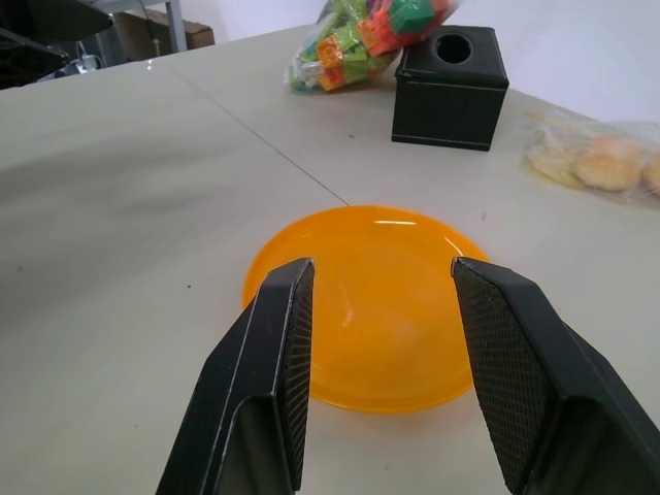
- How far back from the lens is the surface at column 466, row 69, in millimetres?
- Approximately 444 mm.
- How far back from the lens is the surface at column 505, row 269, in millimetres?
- Approximately 86 mm.
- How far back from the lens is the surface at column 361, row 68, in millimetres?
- Approximately 554 mm.
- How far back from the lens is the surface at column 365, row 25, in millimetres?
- Approximately 494 mm.
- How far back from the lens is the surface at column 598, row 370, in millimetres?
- Approximately 61 mm.
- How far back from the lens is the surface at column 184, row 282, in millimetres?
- Approximately 332 mm.
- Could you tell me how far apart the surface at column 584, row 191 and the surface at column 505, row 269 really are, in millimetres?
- Just about 437 mm.
